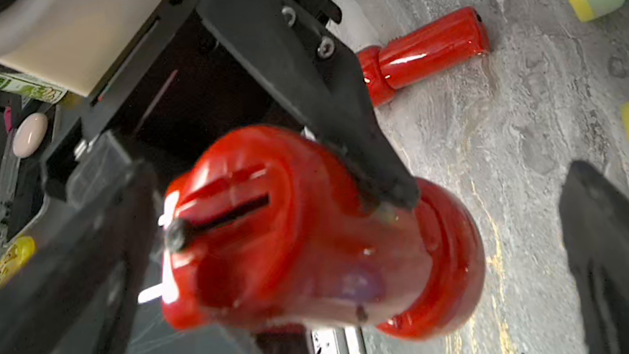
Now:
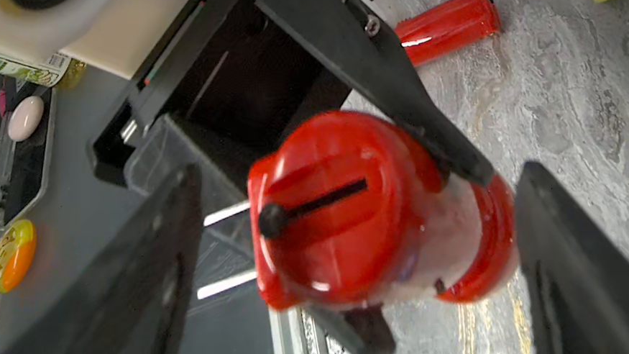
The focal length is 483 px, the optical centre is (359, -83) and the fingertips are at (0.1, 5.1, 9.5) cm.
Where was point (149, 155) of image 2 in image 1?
[89, 170]
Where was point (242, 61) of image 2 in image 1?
[193, 79]
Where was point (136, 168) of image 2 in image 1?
[76, 183]
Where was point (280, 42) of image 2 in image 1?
[230, 61]
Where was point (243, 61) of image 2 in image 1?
[194, 79]
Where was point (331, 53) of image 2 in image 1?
[267, 72]
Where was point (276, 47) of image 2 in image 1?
[229, 66]
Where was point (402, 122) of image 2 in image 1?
[325, 141]
